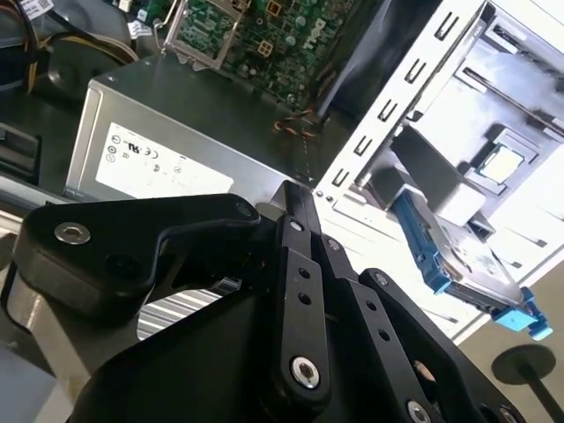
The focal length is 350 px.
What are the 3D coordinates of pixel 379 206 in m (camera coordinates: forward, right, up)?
(0.408, 0.115, 0.005)

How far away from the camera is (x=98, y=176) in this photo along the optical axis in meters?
0.219

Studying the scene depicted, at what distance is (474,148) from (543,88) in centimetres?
7.8

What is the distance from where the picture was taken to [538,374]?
190.1 centimetres

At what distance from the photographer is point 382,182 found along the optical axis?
379 mm

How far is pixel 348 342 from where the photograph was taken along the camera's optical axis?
0.274 ft

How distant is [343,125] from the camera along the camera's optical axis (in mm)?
207

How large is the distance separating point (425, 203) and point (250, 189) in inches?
8.65

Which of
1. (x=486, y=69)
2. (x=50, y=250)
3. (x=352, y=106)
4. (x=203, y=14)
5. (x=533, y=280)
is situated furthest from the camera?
(x=533, y=280)

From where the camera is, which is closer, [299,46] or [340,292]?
[340,292]

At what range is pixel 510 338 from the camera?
1747 mm

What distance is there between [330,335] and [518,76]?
0.355 metres

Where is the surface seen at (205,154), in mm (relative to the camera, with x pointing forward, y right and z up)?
(210, -46, 34)

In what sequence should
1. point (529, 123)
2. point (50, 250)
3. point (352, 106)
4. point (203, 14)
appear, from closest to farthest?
point (50, 250)
point (352, 106)
point (203, 14)
point (529, 123)

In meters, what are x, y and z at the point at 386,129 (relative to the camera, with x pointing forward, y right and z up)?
(0.185, 0.056, 0.043)

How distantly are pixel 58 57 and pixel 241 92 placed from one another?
17.6cm

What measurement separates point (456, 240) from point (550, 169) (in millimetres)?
164

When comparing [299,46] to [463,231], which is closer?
[299,46]

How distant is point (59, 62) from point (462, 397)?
0.395m

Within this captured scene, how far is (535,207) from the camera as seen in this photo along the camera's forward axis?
0.408 m

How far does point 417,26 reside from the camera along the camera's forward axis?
6.61 inches

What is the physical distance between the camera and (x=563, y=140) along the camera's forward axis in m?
0.336

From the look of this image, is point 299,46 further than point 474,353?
No
